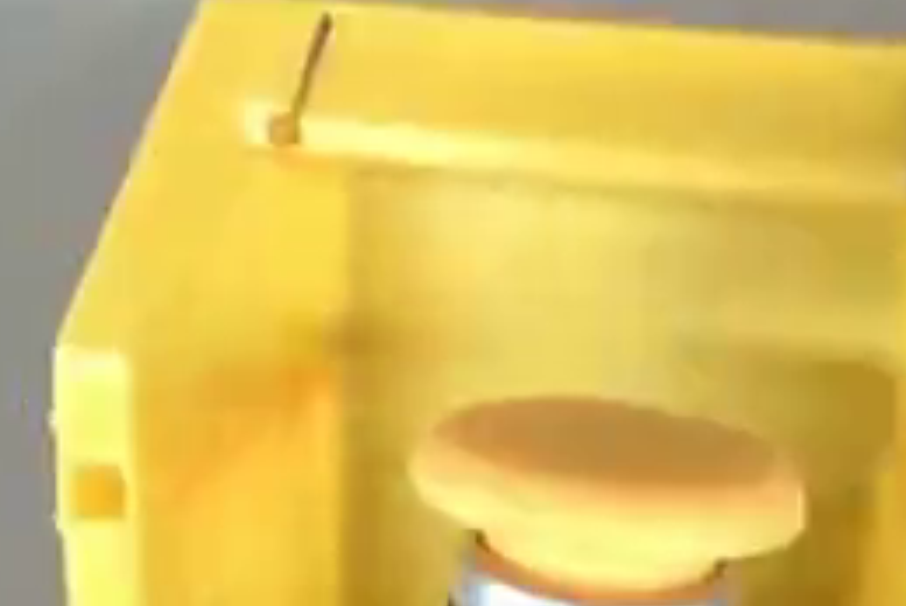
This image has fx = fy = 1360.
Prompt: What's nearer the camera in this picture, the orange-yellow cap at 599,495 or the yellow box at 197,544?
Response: orange-yellow cap

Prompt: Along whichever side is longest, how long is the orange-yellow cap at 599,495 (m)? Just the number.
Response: 0.036

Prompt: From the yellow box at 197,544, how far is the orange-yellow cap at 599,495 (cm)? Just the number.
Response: 7.3

